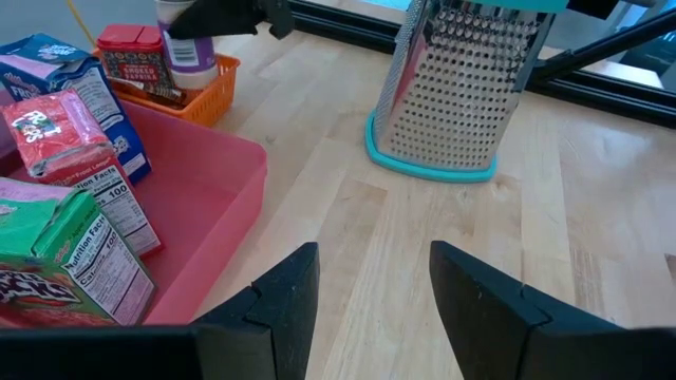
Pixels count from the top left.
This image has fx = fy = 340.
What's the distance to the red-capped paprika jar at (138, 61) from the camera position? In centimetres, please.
35.3 centimetres.
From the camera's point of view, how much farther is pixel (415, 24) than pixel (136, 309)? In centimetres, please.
5.8 centimetres.
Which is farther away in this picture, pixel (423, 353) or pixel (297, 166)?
Pixel (297, 166).
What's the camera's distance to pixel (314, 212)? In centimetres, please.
33.3 centimetres.
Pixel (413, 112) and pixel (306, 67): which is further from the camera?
Pixel (306, 67).
